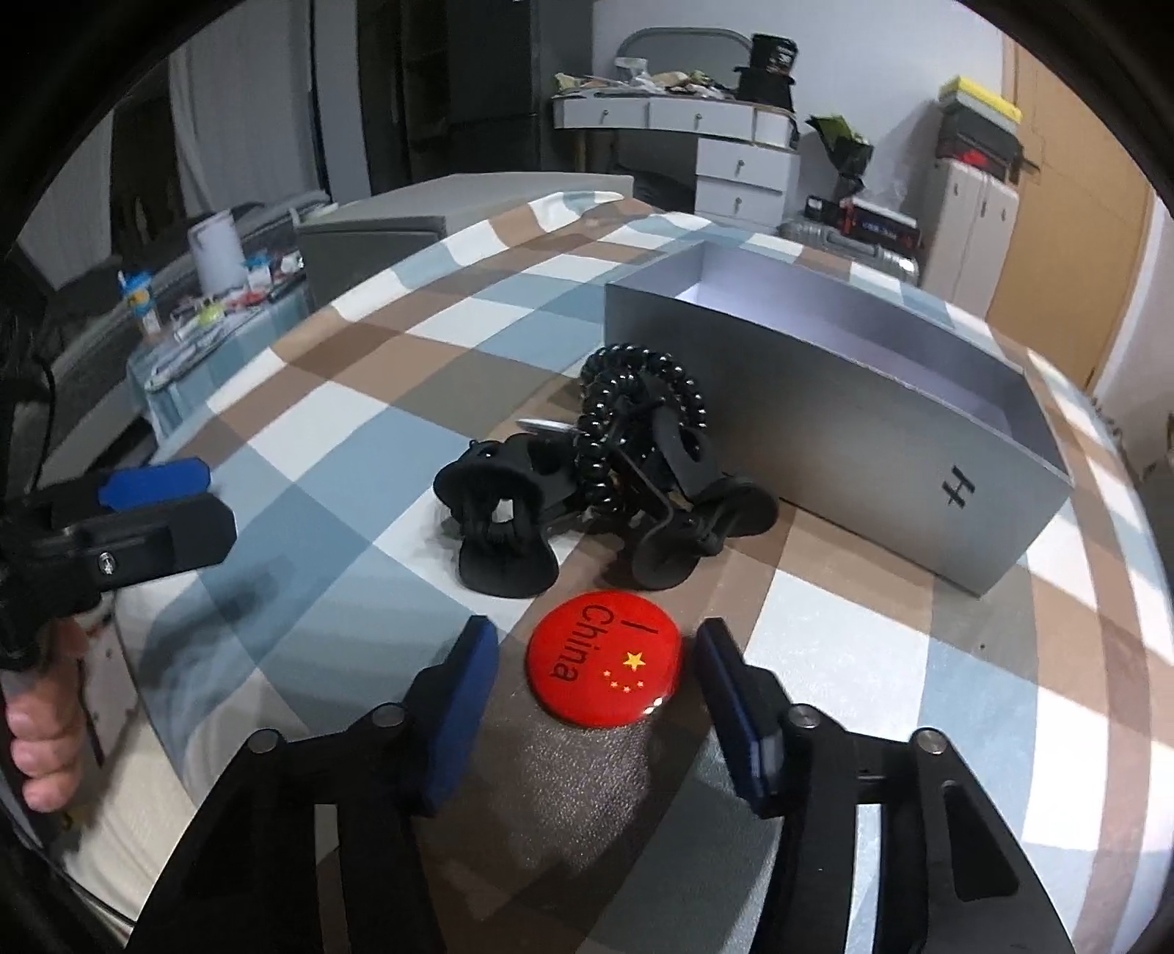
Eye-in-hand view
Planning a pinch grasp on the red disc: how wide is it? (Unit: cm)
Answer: 4.1 centimetres
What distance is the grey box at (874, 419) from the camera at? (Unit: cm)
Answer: 12.2 centimetres
